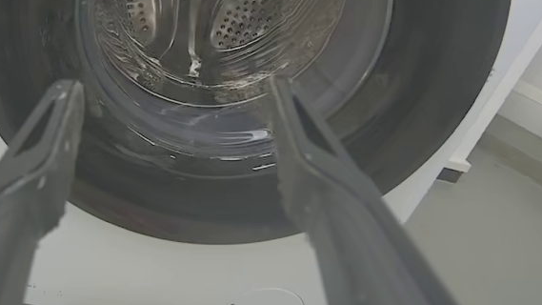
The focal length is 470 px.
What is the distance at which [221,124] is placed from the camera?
54.5 centimetres

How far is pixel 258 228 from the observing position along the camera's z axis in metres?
0.543

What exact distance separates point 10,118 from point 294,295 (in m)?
0.457

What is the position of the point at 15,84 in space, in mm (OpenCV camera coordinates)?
(-229, -58, 389)

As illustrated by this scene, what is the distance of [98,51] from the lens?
0.439 meters

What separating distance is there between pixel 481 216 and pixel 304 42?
3.348 feet

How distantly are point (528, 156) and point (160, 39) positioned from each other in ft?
5.549

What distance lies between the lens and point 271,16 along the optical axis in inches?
19.16

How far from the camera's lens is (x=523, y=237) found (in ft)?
4.438

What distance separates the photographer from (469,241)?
1238mm

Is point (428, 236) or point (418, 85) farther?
point (428, 236)

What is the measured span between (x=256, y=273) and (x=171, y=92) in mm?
276

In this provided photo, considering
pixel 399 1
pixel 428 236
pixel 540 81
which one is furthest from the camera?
pixel 540 81

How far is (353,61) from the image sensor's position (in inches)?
19.98

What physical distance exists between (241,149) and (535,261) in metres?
1.029

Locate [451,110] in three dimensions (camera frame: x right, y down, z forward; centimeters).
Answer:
(17.4, -4.4, 49.5)

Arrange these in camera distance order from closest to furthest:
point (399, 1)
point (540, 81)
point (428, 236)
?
1. point (399, 1)
2. point (428, 236)
3. point (540, 81)

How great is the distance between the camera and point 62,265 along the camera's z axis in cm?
58.3

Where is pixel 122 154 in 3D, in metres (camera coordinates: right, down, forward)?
(-0.152, 0.005, 0.474)

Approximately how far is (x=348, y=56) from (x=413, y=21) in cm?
8.2

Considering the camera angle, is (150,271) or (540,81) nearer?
(150,271)

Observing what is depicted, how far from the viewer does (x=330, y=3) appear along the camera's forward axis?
0.481 metres

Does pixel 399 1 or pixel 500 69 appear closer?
pixel 399 1
